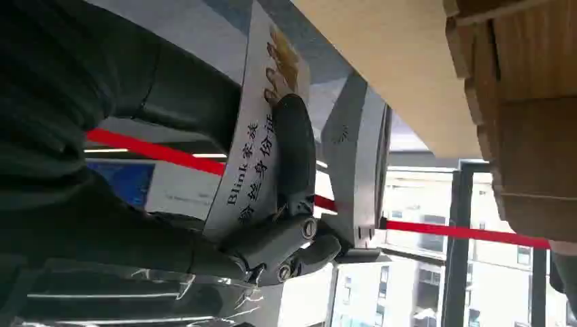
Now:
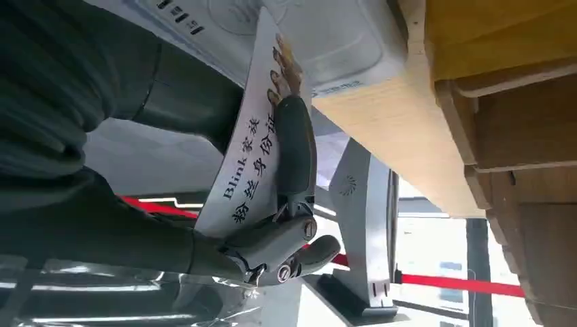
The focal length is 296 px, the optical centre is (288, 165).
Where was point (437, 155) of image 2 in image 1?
[427, 77]
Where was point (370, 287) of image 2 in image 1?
[355, 230]
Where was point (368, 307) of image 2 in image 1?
[352, 248]
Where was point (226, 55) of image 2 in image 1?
out of view
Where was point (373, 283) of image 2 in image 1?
[359, 227]
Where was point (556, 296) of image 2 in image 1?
[522, 186]
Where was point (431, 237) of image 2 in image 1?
[418, 190]
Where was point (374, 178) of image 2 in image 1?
[367, 123]
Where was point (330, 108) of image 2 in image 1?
[316, 13]
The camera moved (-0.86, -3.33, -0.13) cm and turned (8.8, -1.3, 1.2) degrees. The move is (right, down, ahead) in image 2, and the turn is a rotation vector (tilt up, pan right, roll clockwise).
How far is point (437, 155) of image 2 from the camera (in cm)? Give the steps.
Match in image 1: (427, 77)
Lens distortion: small
Corrected for the turn = (427, 77) rotated by (-8.8, 1.3, -1.2) degrees = (429, 121)
Shift in y = 121 - 155 = -34 px
Pixels from centre = 121 - 165 = -44 px
Depth = (focal length * move down - pixels from centre * move ahead) / shift = (296 * (-3.33) - (-44) * (-0.13)) / (-34) = (-985.68 - 5.72) / (-34) = -991.4 / (-34) = 29.2 cm
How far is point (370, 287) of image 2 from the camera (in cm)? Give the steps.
Match in image 1: (355, 230)
Lens distortion: small
Corrected for the turn = (355, 230) rotated by (-8.8, 1.3, -1.2) degrees = (367, 279)
Shift in y = 279 - 287 = -8 px, too small to triangulate
Depth by eye: about 109.1 cm
